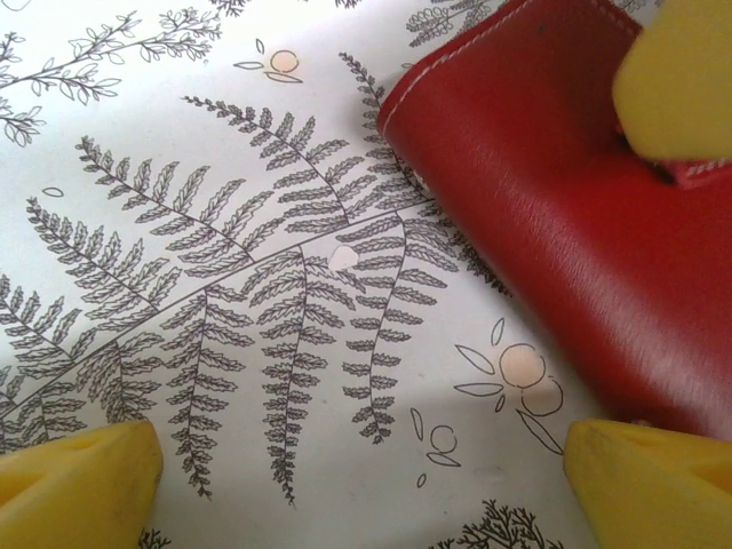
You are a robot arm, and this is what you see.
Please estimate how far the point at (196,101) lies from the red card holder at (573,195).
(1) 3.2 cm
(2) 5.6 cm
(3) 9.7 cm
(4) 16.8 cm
3
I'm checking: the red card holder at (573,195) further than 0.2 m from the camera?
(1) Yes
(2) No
2
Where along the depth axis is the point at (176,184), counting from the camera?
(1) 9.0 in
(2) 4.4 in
2
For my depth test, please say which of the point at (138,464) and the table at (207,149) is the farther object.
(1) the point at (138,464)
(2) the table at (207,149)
2
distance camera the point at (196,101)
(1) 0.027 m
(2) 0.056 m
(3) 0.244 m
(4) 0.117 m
4
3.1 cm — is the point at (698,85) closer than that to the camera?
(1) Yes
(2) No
2
